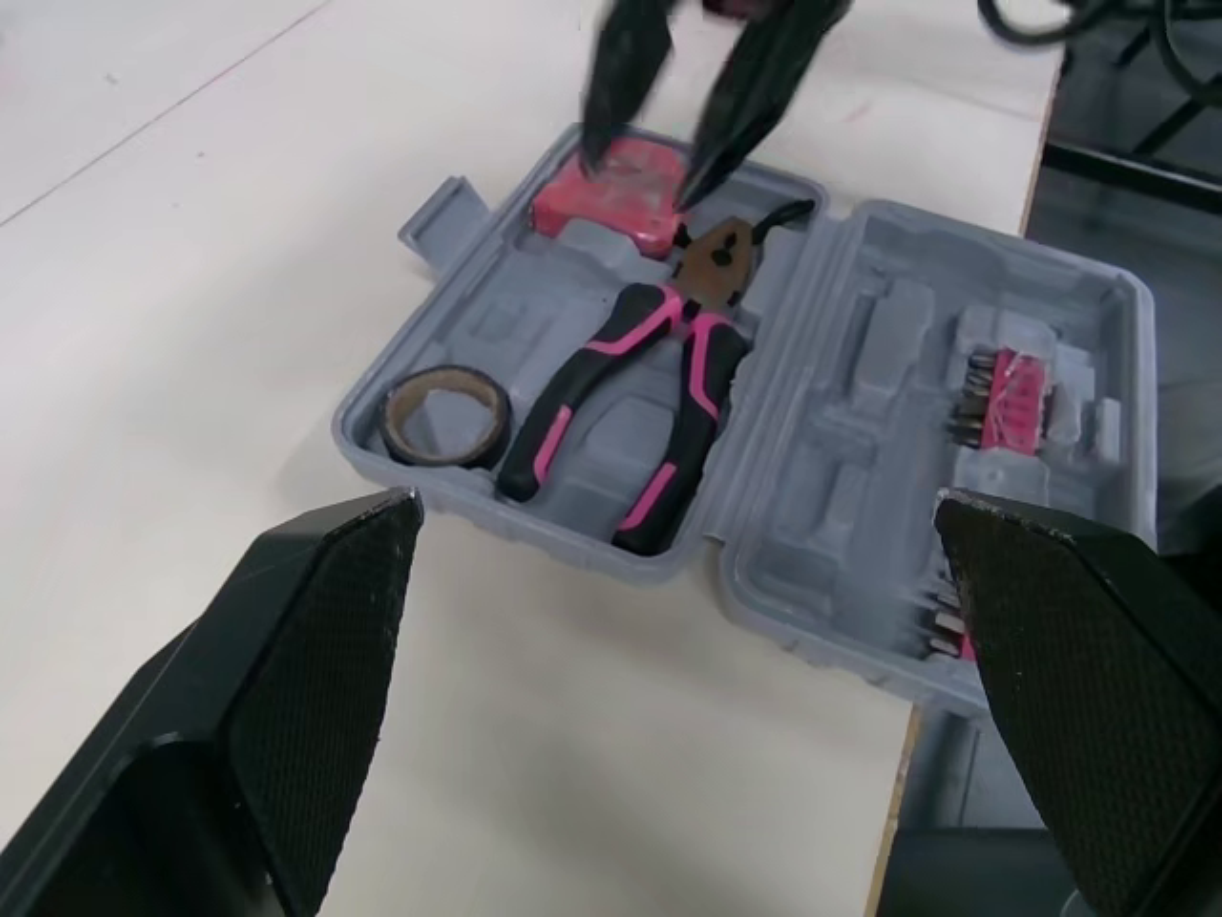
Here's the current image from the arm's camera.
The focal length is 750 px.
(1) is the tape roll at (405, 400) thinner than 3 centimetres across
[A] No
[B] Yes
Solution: A
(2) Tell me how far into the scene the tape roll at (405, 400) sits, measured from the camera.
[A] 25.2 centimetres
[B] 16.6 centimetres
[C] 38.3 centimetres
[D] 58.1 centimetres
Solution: A
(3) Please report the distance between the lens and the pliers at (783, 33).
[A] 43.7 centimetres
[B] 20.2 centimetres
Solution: B
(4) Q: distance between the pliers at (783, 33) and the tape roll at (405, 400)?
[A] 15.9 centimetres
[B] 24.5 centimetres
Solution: A
